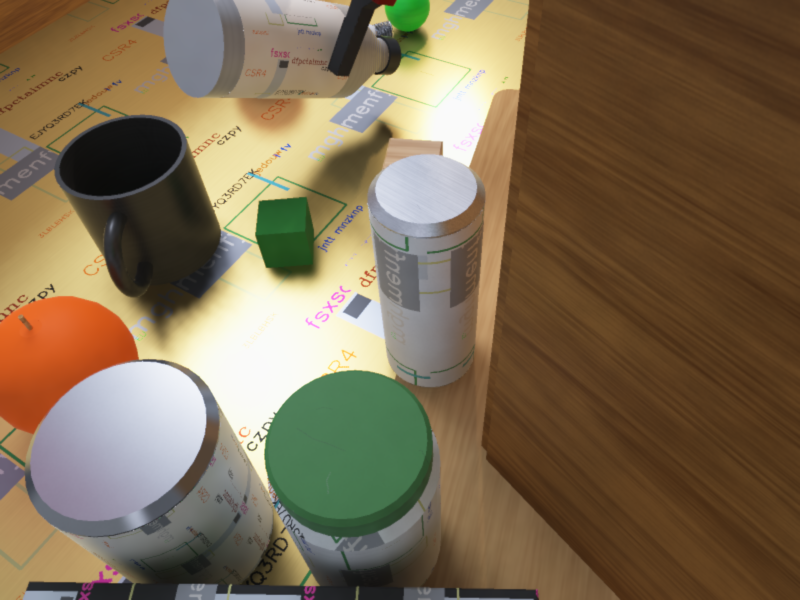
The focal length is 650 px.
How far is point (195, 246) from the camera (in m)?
0.43
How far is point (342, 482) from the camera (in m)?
0.23
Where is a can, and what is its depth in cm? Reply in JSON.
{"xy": [428, 265], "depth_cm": 28.8}
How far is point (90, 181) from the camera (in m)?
0.43
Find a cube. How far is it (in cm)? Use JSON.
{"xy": [285, 232], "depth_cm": 41.7}
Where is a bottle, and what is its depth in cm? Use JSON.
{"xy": [266, 49], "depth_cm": 40.4}
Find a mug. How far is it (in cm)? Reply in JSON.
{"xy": [147, 216], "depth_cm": 39.3}
